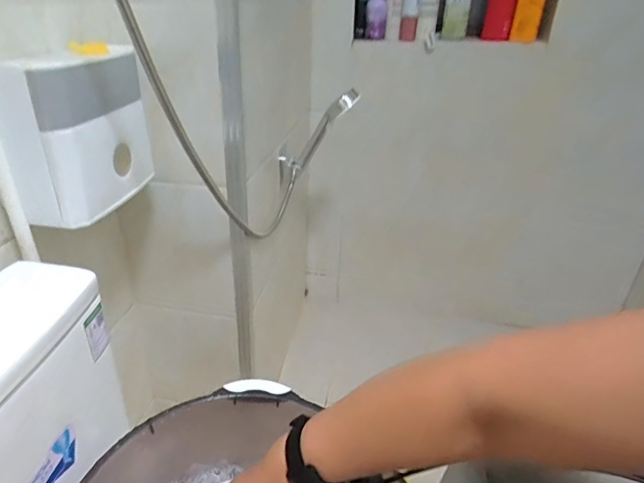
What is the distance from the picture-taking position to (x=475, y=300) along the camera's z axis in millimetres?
1698

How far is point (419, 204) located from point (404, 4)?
0.654 metres

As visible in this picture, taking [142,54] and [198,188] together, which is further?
[198,188]

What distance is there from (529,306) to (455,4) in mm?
1070

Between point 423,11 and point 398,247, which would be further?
point 398,247

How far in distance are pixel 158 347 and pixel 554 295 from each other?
1292 millimetres

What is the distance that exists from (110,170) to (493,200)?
1161 mm

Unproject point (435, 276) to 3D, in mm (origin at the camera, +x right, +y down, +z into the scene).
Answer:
(416, 132, 1709)

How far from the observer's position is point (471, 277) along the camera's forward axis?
65.15 inches

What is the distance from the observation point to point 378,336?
5.885ft

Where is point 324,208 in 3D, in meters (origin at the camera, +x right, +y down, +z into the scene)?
(0.006, -0.123, 1.661)

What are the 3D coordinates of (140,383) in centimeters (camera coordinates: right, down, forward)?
(-46.2, 36.1, 109.3)

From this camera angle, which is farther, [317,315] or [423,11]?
[317,315]

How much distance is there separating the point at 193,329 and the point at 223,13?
65.8cm

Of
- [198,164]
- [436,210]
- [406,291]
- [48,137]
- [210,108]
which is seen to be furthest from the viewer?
[406,291]

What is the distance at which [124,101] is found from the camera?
2.140 feet

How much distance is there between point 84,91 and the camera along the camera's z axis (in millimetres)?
548

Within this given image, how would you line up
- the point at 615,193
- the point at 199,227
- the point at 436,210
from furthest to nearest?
the point at 436,210
the point at 615,193
the point at 199,227

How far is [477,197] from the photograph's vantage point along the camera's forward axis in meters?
1.453

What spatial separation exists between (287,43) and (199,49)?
0.640 metres

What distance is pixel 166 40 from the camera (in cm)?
71.9

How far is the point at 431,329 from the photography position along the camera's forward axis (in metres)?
1.765

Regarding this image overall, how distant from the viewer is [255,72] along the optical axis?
138.3 centimetres
